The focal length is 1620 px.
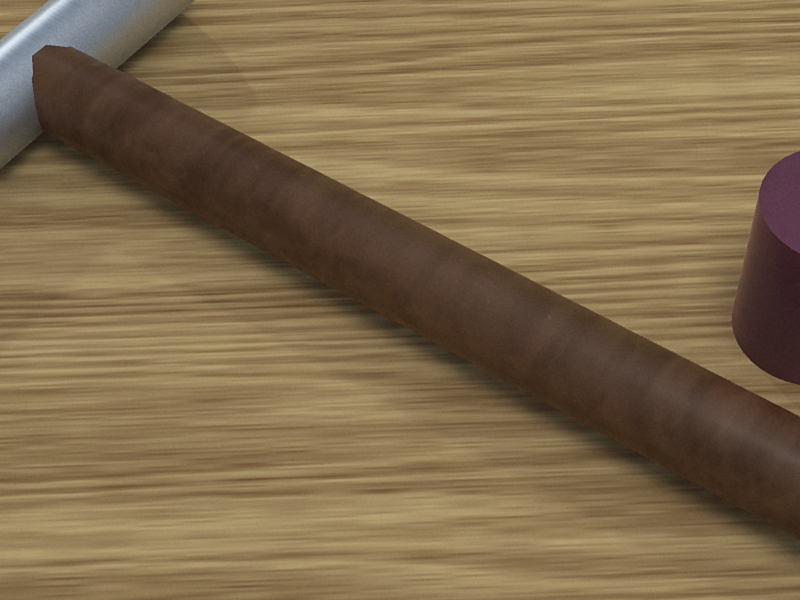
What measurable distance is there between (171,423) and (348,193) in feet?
0.238

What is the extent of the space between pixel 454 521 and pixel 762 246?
96 millimetres

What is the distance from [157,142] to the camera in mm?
421

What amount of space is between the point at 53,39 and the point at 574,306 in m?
0.166

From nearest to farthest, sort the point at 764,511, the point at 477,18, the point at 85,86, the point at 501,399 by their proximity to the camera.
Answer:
the point at 764,511
the point at 501,399
the point at 85,86
the point at 477,18

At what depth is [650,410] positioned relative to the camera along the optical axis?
1.203 feet

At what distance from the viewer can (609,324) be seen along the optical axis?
1.247ft

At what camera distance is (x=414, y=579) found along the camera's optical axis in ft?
1.200

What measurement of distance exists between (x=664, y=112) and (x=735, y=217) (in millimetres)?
43

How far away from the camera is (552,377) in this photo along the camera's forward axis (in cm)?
37.7

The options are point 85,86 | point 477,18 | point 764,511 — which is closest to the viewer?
point 764,511

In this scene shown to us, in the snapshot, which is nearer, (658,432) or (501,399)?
(658,432)

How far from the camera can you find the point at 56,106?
17.13 inches

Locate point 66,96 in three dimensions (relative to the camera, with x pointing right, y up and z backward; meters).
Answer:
(-0.089, 0.055, -0.433)

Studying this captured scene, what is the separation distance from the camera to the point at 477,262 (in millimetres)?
392

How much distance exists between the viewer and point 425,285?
390mm

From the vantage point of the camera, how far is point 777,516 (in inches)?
14.09

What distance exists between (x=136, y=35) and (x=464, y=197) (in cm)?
10.7

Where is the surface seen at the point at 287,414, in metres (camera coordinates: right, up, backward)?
(-0.027, -0.028, -0.395)

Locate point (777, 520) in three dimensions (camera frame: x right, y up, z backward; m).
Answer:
(0.084, -0.049, -0.359)

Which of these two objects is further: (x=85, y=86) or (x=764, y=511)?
(x=85, y=86)

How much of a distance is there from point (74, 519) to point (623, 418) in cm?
13.0
